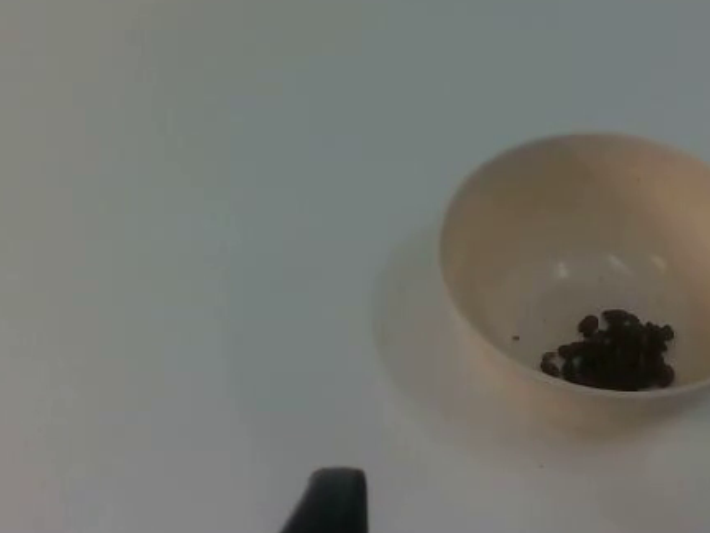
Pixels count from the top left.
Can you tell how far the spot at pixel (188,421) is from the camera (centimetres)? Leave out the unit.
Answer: 45.6
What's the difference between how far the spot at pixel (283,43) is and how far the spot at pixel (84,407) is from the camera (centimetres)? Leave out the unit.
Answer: 16.4
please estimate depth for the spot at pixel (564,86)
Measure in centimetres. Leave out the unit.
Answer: 59.4
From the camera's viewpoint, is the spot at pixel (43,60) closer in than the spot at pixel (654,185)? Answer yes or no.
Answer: No
